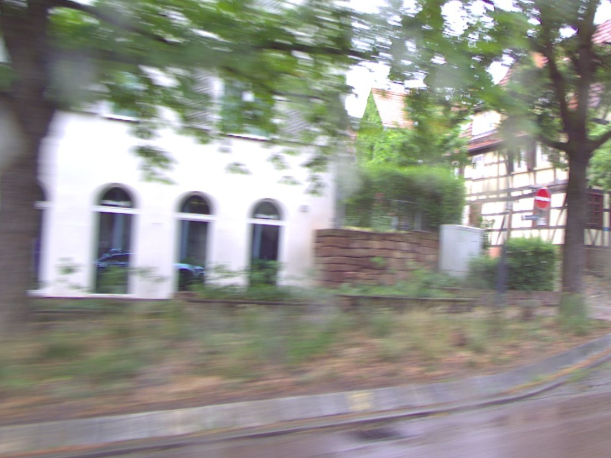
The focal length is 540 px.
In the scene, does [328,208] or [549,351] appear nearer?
[549,351]

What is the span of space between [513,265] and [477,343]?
838 centimetres

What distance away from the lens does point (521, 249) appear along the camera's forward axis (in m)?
14.2

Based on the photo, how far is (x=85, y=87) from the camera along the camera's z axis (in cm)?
680

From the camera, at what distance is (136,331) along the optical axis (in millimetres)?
6611

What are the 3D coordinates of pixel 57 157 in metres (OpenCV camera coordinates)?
(-5.26, -1.47, 12.22)

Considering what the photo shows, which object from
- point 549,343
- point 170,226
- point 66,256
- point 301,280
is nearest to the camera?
point 549,343

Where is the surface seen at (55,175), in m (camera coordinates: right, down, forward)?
(-5.27, -1.09, 12.13)

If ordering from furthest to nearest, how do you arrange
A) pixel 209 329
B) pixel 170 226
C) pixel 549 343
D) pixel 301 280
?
pixel 301 280
pixel 170 226
pixel 549 343
pixel 209 329

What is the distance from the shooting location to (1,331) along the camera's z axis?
5.98 meters

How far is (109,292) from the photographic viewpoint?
12.5 meters

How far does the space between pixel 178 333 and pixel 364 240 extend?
7.39m

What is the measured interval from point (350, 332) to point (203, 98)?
338 cm

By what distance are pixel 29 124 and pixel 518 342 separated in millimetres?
6467

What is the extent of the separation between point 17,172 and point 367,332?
14.0ft

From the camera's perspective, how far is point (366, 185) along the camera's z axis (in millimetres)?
13912

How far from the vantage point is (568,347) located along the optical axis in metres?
7.24

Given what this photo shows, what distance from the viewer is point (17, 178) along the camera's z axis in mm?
6253

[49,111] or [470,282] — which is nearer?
[49,111]

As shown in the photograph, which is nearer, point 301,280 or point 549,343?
point 549,343

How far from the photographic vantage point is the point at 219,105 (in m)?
5.20

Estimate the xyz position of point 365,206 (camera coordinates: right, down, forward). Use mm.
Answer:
(1616, -562, 14100)

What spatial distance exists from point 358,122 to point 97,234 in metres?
6.88
